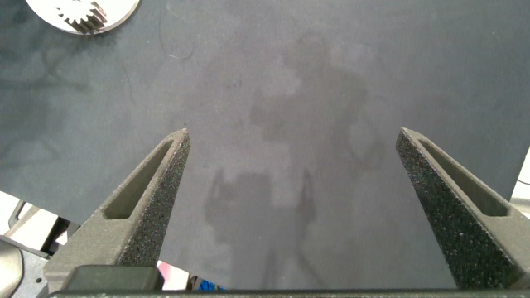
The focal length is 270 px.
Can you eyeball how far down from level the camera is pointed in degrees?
85 degrees
